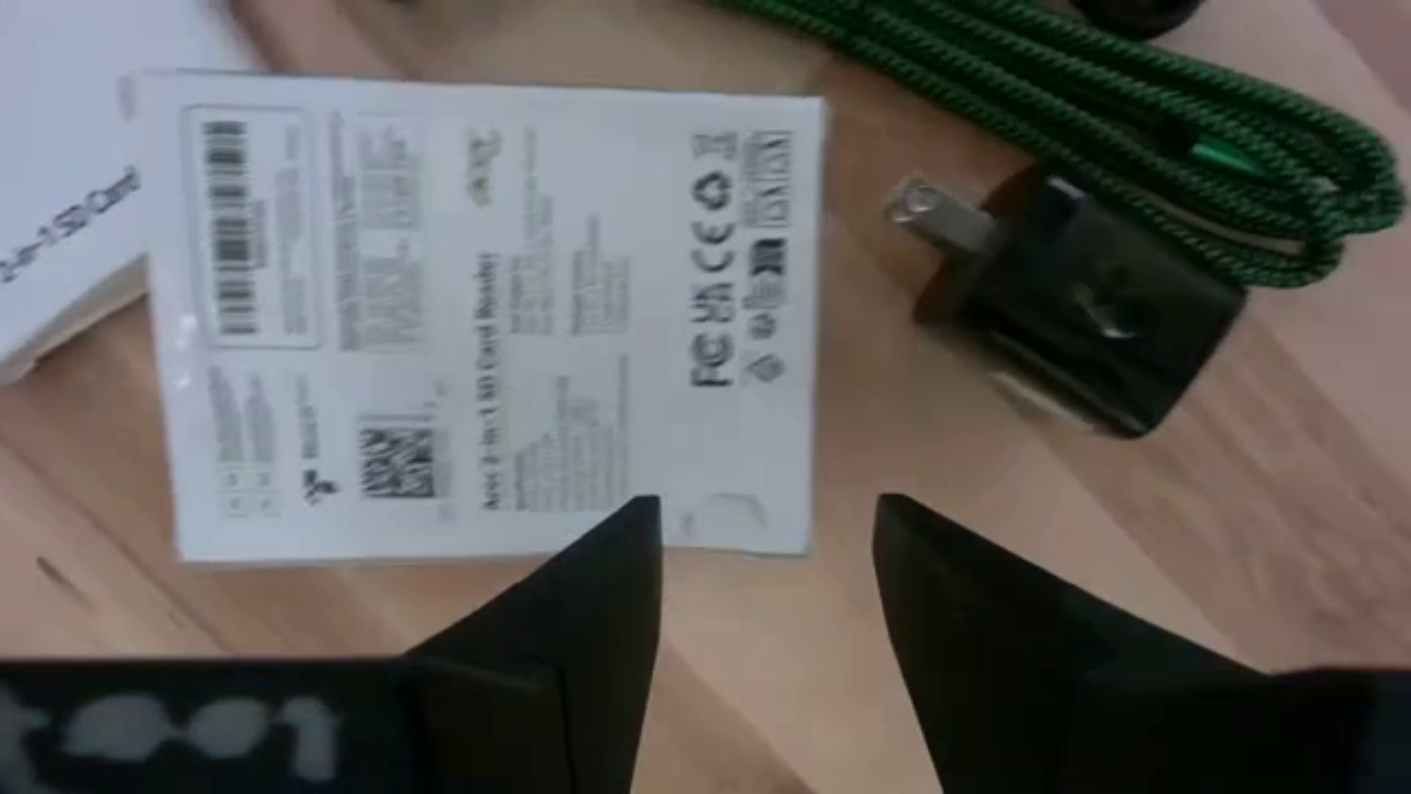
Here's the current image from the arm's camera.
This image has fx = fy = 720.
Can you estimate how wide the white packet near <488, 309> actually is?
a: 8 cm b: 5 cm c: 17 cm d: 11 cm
d
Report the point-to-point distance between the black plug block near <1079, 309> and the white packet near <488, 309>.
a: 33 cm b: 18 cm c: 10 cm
c
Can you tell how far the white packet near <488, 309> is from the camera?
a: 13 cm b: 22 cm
a
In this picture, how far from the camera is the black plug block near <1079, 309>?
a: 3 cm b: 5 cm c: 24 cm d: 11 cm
d
